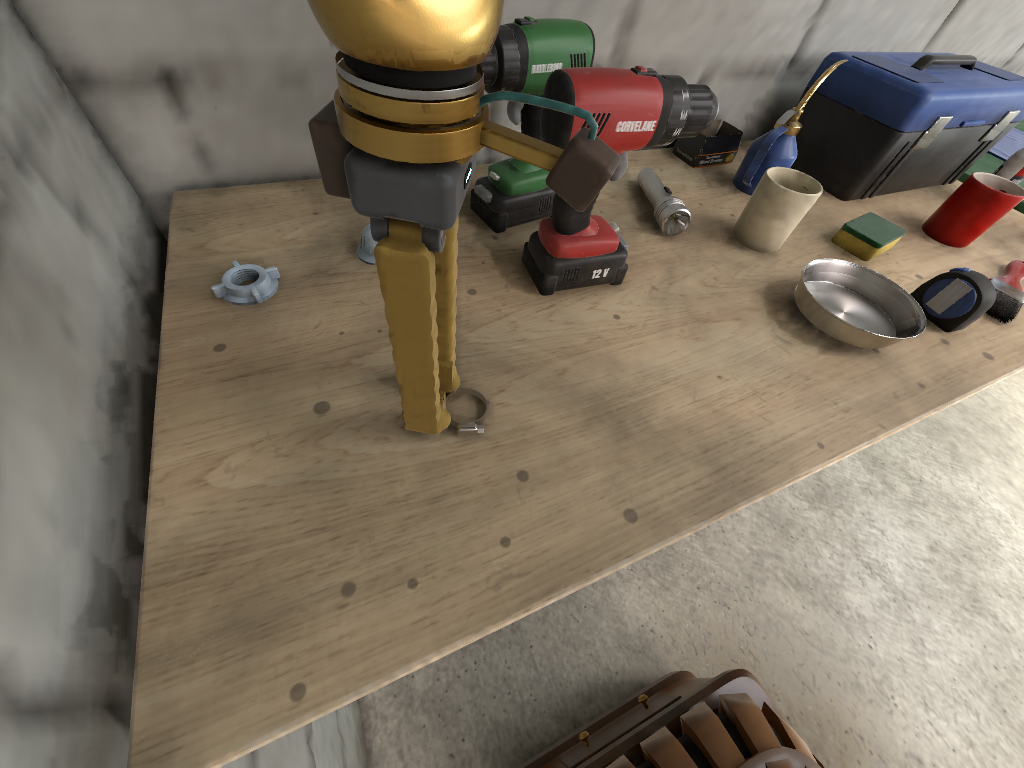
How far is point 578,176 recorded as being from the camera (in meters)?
0.181

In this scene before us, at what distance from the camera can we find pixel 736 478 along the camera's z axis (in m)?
0.378

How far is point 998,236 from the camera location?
74.9 cm

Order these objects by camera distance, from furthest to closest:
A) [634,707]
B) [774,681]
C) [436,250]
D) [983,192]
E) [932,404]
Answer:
[774,681]
[634,707]
[983,192]
[932,404]
[436,250]

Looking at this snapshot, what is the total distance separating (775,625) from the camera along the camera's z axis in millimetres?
1137

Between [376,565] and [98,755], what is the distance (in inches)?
7.93

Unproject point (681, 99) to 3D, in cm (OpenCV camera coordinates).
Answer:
(16.0, -26.8, 37.7)

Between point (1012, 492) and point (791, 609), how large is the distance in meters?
1.144

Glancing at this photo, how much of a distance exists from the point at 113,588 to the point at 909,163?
126.5cm

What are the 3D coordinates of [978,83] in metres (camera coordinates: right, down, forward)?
(0.803, -0.517, 0.689)

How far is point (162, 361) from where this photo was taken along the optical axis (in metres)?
0.384

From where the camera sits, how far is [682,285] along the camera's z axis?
549 millimetres

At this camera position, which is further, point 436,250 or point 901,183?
point 901,183

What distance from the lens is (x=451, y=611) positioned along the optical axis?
0.287m

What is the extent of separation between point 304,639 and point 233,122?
61.3 centimetres

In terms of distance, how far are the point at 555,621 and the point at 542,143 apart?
117.5 cm

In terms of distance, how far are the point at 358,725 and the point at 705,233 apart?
1223 mm

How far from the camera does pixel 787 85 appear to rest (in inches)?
32.64

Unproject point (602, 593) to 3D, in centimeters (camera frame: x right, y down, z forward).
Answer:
(25.7, 59.5, 113.7)

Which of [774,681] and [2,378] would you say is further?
[774,681]

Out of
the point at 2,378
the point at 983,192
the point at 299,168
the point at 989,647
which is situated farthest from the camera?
the point at 989,647

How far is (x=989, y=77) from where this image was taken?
0.729m

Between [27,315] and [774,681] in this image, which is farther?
[774,681]
